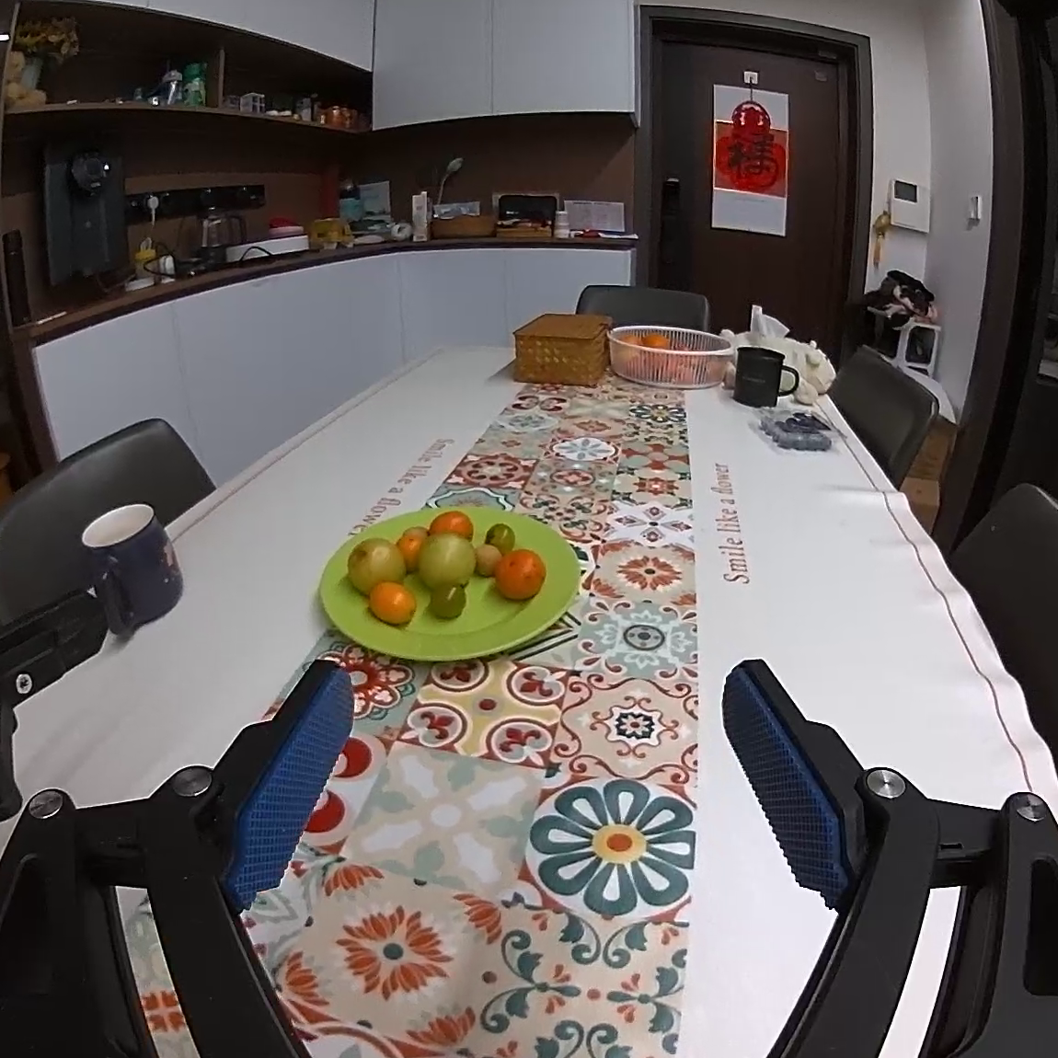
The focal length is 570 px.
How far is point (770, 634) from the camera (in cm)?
42.9
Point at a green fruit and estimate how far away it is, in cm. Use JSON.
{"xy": [445, 562], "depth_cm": 45.6}
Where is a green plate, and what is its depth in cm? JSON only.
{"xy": [491, 624], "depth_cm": 43.8}
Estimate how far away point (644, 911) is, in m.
0.234
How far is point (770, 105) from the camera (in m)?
1.846
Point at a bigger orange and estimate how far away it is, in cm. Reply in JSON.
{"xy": [522, 570], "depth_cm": 45.0}
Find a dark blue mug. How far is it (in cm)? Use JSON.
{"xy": [133, 562], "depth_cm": 39.7}
